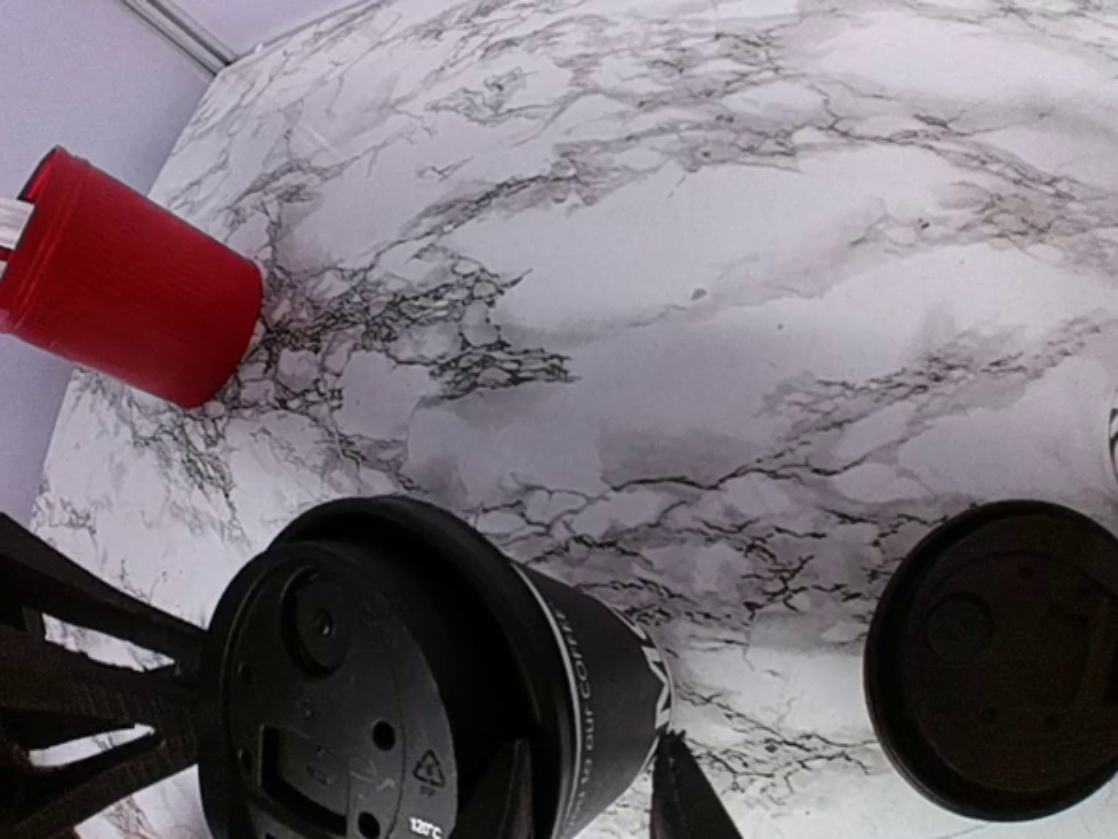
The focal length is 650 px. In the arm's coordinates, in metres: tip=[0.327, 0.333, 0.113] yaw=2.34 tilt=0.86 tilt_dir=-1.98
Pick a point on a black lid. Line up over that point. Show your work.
Black lid: at (1014, 647)
Spot straight below the gripper: (591, 771)
Offset right in the picture ≈ 0.083 m
Offset up in the picture ≈ 0.012 m
Picture right, in the arm's axes = (cos(yaw), sin(yaw)) = (cos(2.34), sin(2.34)) = (-0.696, 0.718)
Picture up, in the arm's axes = (-sin(yaw), cos(yaw)) = (-0.718, -0.696)
Move = offset right * picture right + offset up * picture up = 0.083 * (-0.696, 0.718) + 0.012 * (-0.718, -0.696) = (-0.066, 0.051) m
Goal = tip + move = (0.327, 0.333) + (-0.066, 0.051) = (0.261, 0.384) m
Distance to move = sqrt((-0.066)^2 + 0.051^2) = 0.083 m
Lined up to begin with (within 0.02 m)? 0.083 >= 0.02, so no
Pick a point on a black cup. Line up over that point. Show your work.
Black cup: at (381, 603)
Spot straight below the gripper: (591, 771)
Offset right in the picture ≈ -0.026 m
Offset up in the picture ≈ 0.026 m
Picture right, in the arm's axes = (cos(yaw), sin(yaw)) = (cos(2.34), sin(2.34)) = (-0.696, 0.718)
Picture up, in the arm's axes = (-sin(yaw), cos(yaw)) = (-0.718, -0.696)
Move = offset right * picture right + offset up * picture up = -0.026 * (-0.696, 0.718) + 0.026 * (-0.718, -0.696) = (-0.001, -0.037) m
Goal = tip + move = (0.327, 0.333) + (-0.001, -0.037) = (0.326, 0.296) m
Distance to move = sqrt((-0.001)^2 + (-0.037)^2) = 0.037 m
Lined up to begin with (within 0.02 m)? 0.037 >= 0.02, so no
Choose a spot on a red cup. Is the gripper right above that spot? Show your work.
Red cup: at (115, 285)
Spot straight below the gripper: (591, 771)
Offset right in the picture ≈ -0.269 m
Offset up in the picture ≈ 0.184 m
Picture right, in the arm's axes = (cos(yaw), sin(yaw)) = (cos(2.34), sin(2.34)) = (-0.696, 0.718)
Picture up, in the arm's axes = (-sin(yaw), cos(yaw)) = (-0.718, -0.696)
Move = offset right * picture right + offset up * picture up = -0.269 * (-0.696, 0.718) + 0.184 * (-0.718, -0.696) = (0.055, -0.321) m
Goal = tip + move = (0.327, 0.333) + (0.055, -0.321) = (0.382, 0.012) m
Distance to move = sqrt(0.055^2 + (-0.321)^2) = 0.326 m
Lined up (within 0.02 m)? 0.326 >= 0.02, so no
